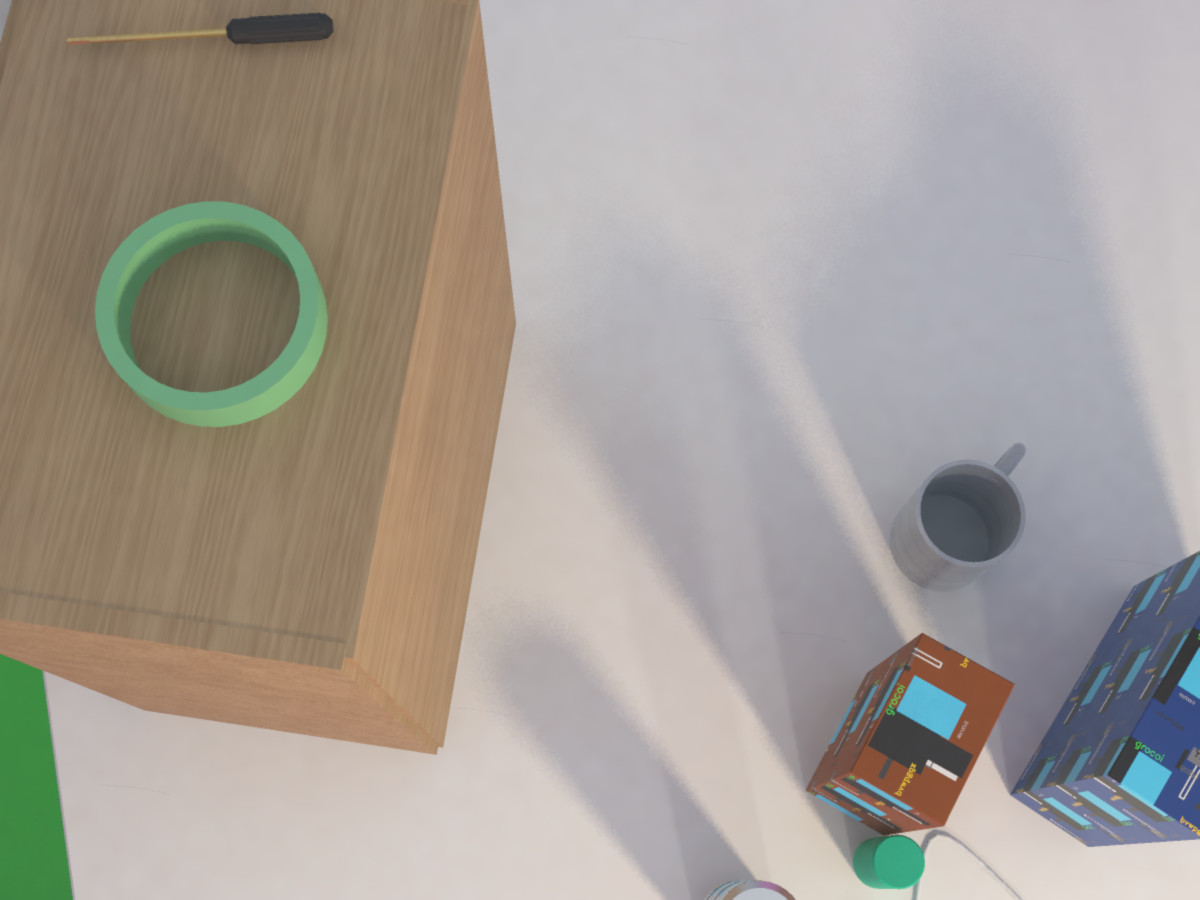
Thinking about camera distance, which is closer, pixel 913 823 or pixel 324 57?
pixel 324 57

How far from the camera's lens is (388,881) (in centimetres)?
102.9

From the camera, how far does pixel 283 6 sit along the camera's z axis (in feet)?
2.33

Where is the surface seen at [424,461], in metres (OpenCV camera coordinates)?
(-0.084, 0.006, 0.758)

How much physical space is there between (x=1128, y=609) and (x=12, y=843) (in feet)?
4.59

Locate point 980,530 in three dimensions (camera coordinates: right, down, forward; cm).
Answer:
(26.3, 5.6, 109.1)

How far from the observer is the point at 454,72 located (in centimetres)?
70.2

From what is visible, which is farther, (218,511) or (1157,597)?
(1157,597)

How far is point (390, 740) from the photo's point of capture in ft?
3.22

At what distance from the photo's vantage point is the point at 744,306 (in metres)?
1.14

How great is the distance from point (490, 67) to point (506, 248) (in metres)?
0.25

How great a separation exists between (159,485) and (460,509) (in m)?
0.31

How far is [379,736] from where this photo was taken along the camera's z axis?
0.96 meters

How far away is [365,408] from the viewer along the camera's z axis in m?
0.66

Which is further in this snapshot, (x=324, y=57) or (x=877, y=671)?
(x=877, y=671)

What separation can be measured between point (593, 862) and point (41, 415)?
0.52m

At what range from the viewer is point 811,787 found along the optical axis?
101.9cm
